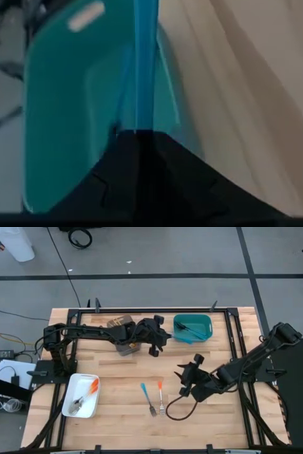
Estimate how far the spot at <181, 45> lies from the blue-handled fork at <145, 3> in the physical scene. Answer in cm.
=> 25
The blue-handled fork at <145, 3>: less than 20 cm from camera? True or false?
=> True
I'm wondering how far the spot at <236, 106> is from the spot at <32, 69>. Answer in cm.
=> 20
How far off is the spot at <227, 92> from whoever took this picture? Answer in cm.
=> 30
